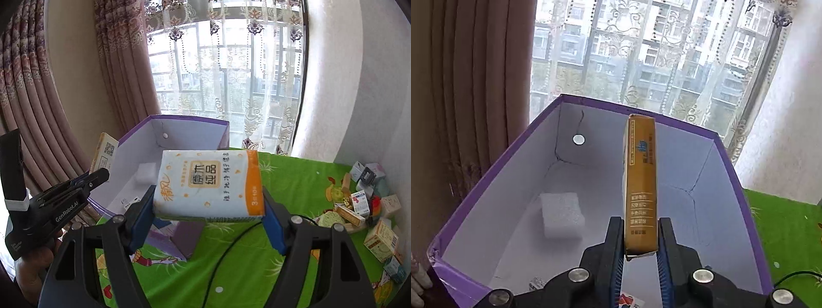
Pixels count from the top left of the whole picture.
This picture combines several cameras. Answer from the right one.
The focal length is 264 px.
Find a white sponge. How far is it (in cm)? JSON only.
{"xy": [562, 215], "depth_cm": 28.4}
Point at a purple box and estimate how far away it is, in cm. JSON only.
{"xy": [744, 203], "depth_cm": 24.5}
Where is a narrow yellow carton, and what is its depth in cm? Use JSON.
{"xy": [641, 186], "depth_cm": 11.0}
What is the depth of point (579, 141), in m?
0.399
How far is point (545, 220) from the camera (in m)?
0.277
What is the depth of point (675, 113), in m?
0.802
